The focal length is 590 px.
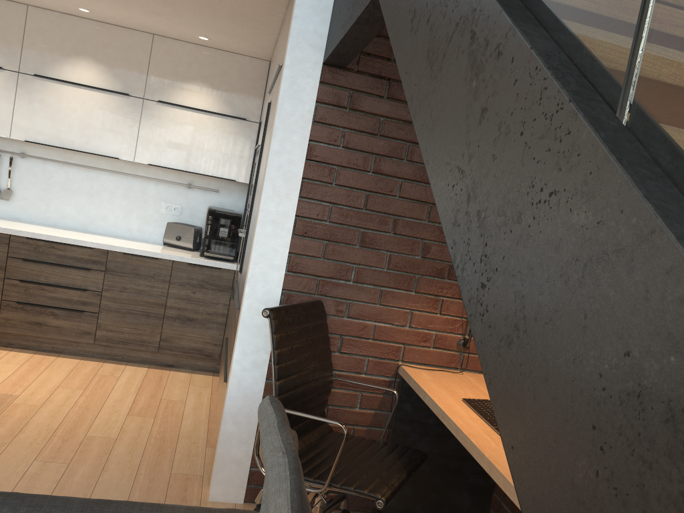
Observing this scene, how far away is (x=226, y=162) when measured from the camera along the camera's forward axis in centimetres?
454

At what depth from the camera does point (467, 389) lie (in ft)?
8.31

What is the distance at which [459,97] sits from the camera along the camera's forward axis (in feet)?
2.76

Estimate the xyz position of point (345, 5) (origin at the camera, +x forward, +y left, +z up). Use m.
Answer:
(2.14, -0.01, 0.91)

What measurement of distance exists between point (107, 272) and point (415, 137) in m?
2.62

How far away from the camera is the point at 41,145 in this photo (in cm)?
440

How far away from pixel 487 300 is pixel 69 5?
423 centimetres

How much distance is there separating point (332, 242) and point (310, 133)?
49cm

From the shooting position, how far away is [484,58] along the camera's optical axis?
0.77 metres

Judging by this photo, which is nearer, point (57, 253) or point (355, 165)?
point (355, 165)

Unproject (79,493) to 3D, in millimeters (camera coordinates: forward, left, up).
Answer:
(2546, 1130, -1021)

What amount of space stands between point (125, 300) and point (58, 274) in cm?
48

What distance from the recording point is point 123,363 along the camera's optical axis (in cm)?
432

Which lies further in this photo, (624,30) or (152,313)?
(152,313)

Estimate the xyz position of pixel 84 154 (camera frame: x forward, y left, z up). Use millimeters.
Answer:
(4646, 2020, 799)

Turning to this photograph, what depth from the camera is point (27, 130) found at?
168 inches

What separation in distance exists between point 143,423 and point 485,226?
3.13 m

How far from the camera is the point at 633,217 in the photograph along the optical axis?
440 millimetres

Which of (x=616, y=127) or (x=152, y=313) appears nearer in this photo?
(x=616, y=127)

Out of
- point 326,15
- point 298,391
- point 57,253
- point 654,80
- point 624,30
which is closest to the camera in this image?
point 654,80

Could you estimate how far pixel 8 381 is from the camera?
3.61m

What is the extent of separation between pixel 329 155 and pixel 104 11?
7.74 feet

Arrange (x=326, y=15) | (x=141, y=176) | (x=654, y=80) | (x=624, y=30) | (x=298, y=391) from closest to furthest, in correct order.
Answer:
(x=654, y=80)
(x=624, y=30)
(x=298, y=391)
(x=326, y=15)
(x=141, y=176)
